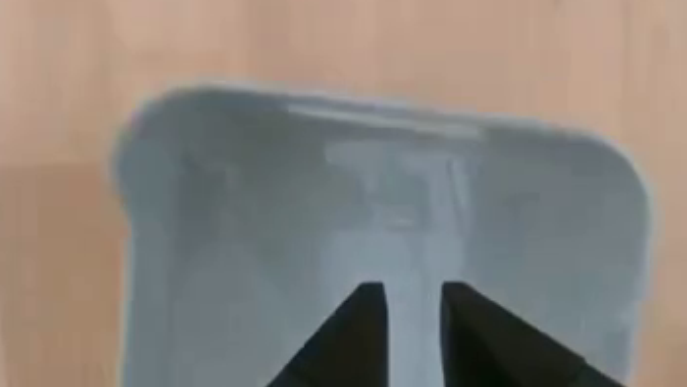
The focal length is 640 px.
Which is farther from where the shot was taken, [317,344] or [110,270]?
[110,270]

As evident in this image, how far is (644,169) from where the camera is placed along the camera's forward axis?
23.5 centimetres

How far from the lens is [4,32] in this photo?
0.208 m

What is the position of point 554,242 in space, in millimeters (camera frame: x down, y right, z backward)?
(18, 78, -232)

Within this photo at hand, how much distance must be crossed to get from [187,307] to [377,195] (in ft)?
0.249

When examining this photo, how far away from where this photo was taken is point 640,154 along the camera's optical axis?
23.5 centimetres

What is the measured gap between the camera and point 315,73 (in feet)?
0.737

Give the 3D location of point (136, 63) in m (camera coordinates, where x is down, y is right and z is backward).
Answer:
(-0.043, -0.069, -0.215)

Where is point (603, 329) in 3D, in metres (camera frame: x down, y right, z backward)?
(0.051, 0.098, -0.233)

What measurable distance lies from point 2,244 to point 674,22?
0.253 metres

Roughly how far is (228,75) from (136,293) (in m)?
0.080

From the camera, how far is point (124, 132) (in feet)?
0.699

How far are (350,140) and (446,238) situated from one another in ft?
0.161

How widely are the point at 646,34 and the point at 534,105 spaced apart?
52mm

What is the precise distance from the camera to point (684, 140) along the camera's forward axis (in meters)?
0.236

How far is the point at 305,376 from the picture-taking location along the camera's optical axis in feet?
0.232

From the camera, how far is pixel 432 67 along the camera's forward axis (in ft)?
0.751

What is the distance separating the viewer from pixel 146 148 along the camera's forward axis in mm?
214

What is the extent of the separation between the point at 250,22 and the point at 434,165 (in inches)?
3.22

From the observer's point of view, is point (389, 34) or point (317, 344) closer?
point (317, 344)
